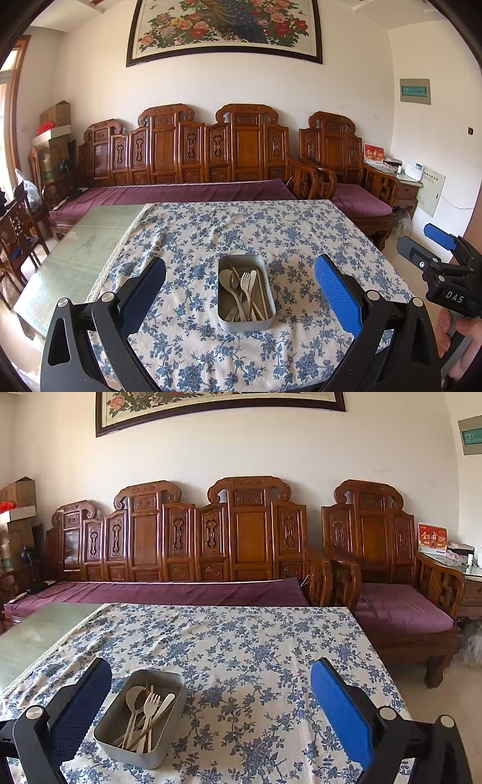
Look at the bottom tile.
Tell me how far into the scene the point at (231, 738) sits, measured from the camera.
[A] 25 centimeters [B] 39 centimeters
[B]
Tell me how far into the scene the point at (367, 532) sits, measured from the camera.
[A] 94 centimeters [B] 142 centimeters [C] 41 centimeters [D] 62 centimeters
[B]
Tell me how far into the scene the point at (163, 680) sits, measured from the camera.
[A] 103 centimeters [B] 216 centimeters [C] 49 centimeters [D] 456 centimeters
[C]
Tell me how far into the scene the point at (107, 483) sits, measured from the camera.
[A] 154 centimeters [B] 90 centimeters
[A]
Tell me how far into the scene the point at (379, 605) sits, measured from the camera.
[A] 228 centimeters [B] 50 centimeters [C] 107 centimeters
[C]
Tell me how far into the scene the point at (30, 489) sits, measured from the camera.
[A] 91 centimeters [B] 152 centimeters [C] 55 centimeters
[B]
The point at (31, 654) is how far from the camera?
[A] 32 centimeters [B] 101 centimeters [C] 181 centimeters [D] 57 centimeters
[D]
Please determine how far apart the point at (30, 489) and the point at (163, 680) are.
[A] 233 centimeters [B] 901 centimeters [C] 458 centimeters [D] 118 centimeters
[A]
